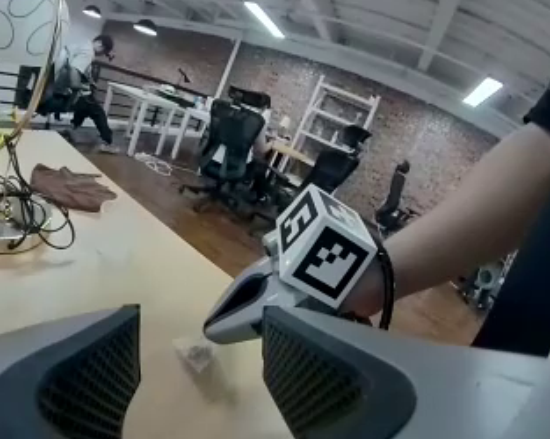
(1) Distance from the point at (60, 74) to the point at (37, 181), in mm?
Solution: Just about 2332 millimeters.
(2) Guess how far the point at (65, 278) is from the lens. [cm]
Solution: Approximately 28.0 centimeters.
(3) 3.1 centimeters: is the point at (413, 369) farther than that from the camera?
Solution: yep
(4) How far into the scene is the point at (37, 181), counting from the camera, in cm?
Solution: Looks like 38.1 centimeters.
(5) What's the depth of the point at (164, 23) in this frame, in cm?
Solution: Close to 395.8 centimeters.
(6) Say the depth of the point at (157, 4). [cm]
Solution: I'd say 364.3 centimeters.
